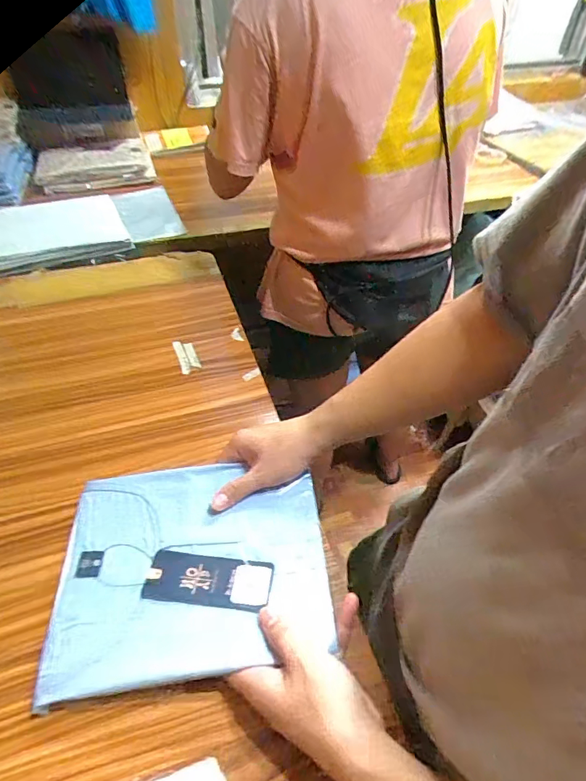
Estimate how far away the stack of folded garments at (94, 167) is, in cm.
110.1
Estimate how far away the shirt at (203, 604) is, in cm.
44.3
